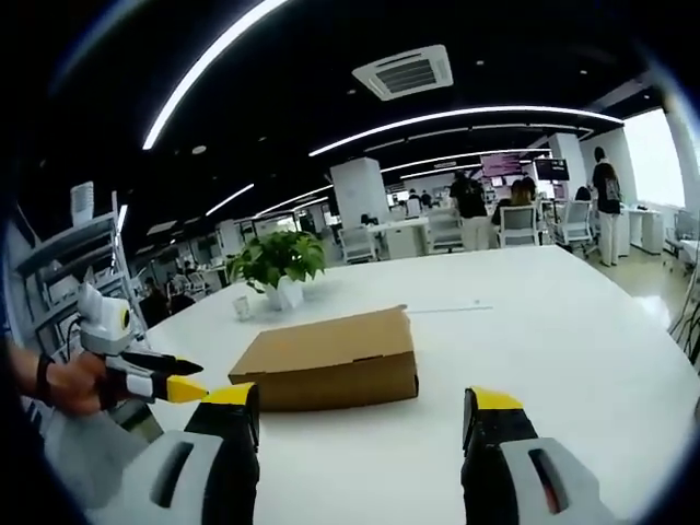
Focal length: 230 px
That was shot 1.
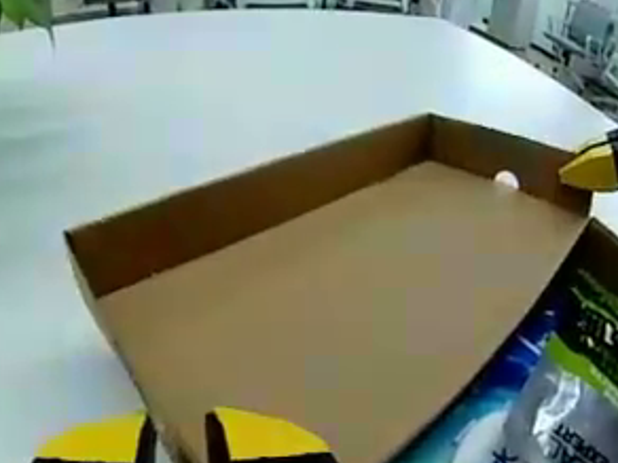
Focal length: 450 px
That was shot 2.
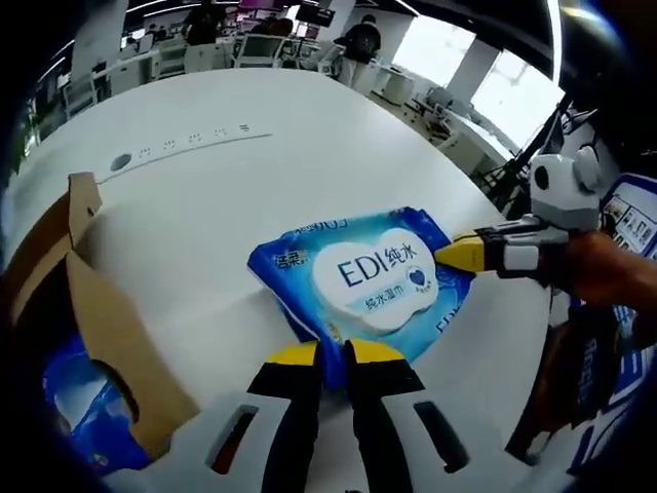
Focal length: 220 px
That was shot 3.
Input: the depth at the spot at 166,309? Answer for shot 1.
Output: 6.9 feet
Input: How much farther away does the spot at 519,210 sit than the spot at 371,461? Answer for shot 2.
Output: 0.5 feet
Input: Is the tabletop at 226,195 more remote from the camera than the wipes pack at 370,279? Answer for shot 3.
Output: Yes
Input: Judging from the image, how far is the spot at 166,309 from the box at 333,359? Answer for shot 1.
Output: 9.7 feet
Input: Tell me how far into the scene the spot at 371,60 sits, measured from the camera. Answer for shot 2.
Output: 2.3 feet
